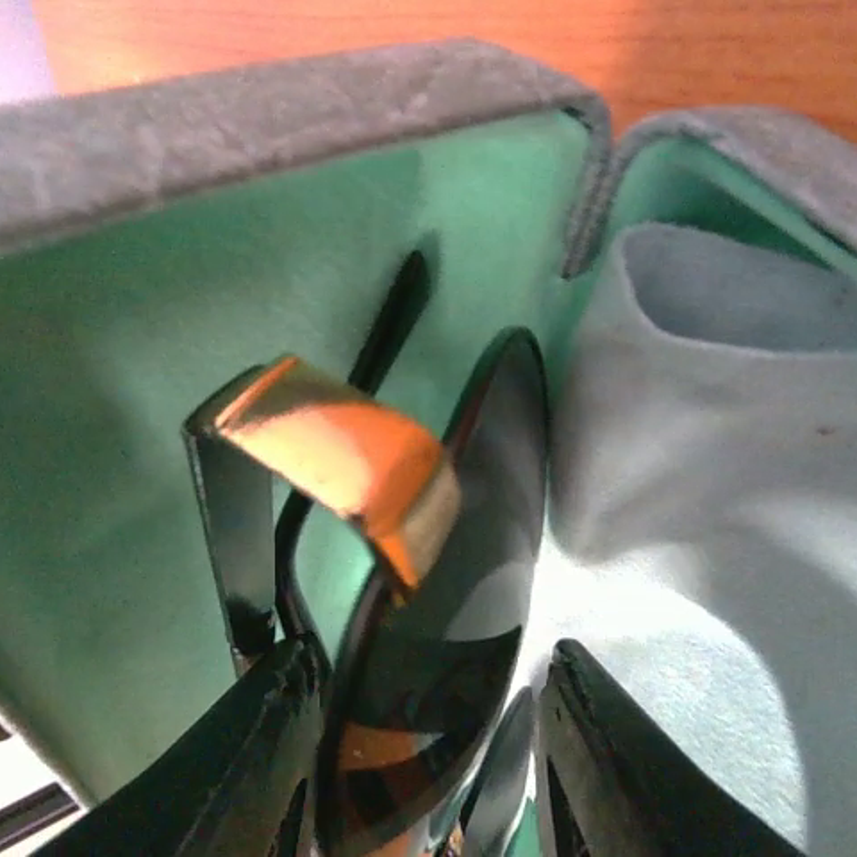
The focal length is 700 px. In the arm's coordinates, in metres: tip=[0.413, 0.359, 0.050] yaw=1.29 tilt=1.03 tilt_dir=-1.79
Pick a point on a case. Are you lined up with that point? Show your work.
Case: pixel (757, 307)
Spot straight below the gripper: (601, 578)
Error right in the image ≈ 0.015 m
Error up in the image ≈ 0.049 m
Image right, in the arm's axes = (cos(yaw), sin(yaw)) = (cos(1.29), sin(1.29)) = (0.277, 0.961)
Image up, in the arm's axes = (-sin(yaw), cos(yaw)) = (-0.961, 0.277)
Move = error right · image right + error up · image up = 0.015 · (0.277, 0.961) + 0.049 · (-0.961, 0.277) = (-0.043, 0.028) m
Target = tip + move = (0.413, 0.359) + (-0.043, 0.028) = (0.370, 0.387) m
Length of the move = √((-0.043)² + 0.028²) = 0.051 m
Lined up (within 0.02 m)? 0.051 ≥ 0.02, so no
